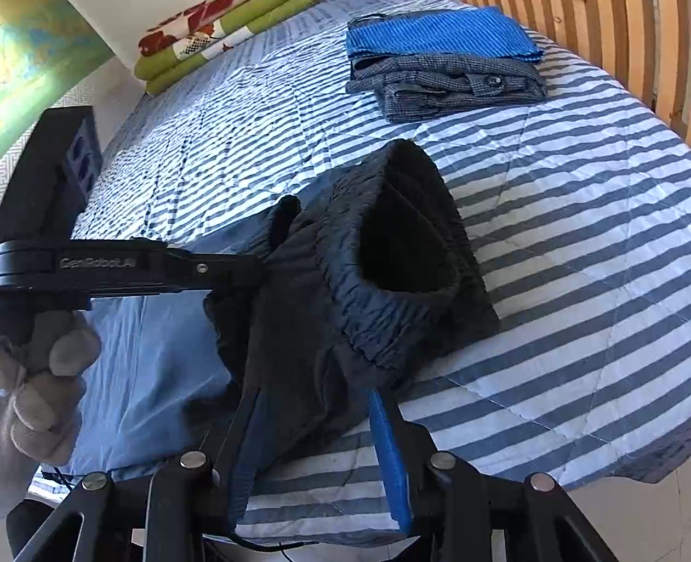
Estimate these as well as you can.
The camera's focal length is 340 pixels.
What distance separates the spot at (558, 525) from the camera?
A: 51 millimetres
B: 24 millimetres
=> A
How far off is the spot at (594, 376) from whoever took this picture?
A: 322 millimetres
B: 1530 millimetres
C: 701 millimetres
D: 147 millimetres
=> D
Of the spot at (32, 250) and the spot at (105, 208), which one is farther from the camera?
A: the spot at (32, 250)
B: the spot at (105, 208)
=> B
